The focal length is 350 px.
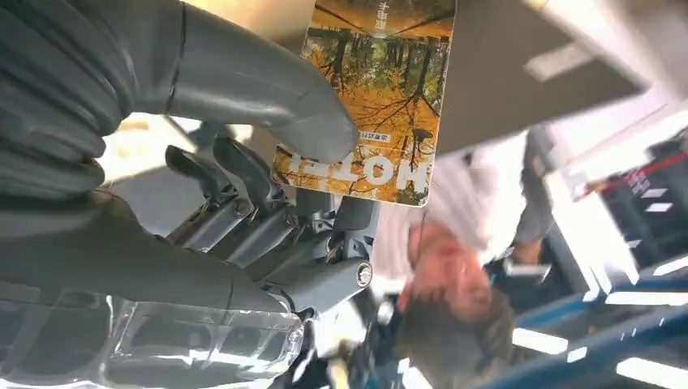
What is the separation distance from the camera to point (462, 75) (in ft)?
1.19

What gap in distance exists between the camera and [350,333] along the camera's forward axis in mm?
2013

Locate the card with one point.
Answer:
(374, 98)

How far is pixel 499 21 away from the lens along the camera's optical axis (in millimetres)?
405

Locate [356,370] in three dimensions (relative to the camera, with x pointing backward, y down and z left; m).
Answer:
(-2.048, 1.019, -0.068)

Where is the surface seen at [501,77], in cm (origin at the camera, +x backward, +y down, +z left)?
(-35.4, -12.2, -15.9)

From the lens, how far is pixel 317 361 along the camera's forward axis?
6.544 ft

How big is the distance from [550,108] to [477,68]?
8.6cm

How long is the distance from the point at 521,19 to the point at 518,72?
0.10m

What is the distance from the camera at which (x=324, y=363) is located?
2.00 meters

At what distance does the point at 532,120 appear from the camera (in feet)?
1.04

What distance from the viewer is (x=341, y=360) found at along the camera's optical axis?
2.02 metres

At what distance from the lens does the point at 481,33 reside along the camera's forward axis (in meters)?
0.40
